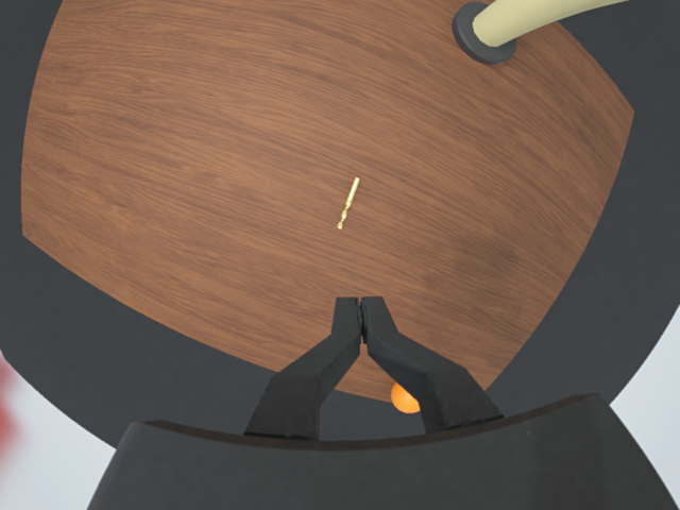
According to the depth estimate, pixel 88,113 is 27.2 centimeters from the camera.
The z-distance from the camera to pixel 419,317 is 40.2 centimeters.
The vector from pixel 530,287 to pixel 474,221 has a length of 17.2 centimeters.
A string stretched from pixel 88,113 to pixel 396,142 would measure 47.5 centimeters.
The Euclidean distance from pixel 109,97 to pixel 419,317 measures 58.3 centimeters.
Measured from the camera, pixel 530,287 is 38.7 centimeters away.
